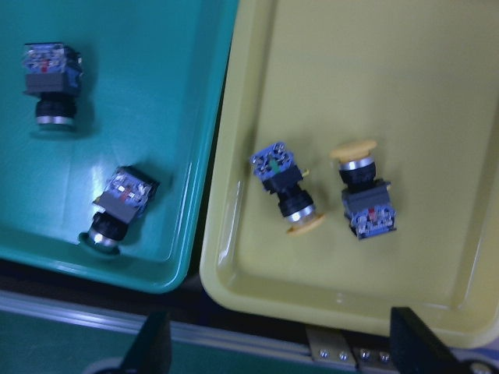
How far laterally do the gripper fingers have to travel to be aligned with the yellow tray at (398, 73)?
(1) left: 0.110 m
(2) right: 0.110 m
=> 2
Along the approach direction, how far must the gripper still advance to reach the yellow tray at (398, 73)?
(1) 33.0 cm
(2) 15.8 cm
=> 2
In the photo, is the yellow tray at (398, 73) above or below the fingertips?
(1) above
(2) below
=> 1
